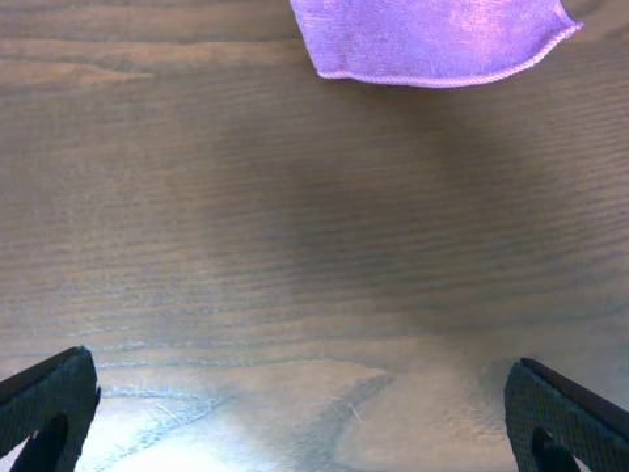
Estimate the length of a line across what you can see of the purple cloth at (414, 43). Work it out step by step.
Real size ≈ 14.2 cm
Edges: (305, 43), (556, 43)
Apparent size = 556 − 305 = 251 px
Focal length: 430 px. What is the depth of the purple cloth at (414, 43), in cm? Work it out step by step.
Distance from the camera = focal length × real size / apparent size = 430 × 14.2 / 251 = 24.3 cm
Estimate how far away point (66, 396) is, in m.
0.083
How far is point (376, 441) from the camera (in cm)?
20.7
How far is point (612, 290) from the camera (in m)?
0.229
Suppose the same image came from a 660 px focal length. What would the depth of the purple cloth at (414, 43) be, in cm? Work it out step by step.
Distance from the camera = focal length × real size / apparent size = 660 × 14.2 / 251 = 37.3 cm
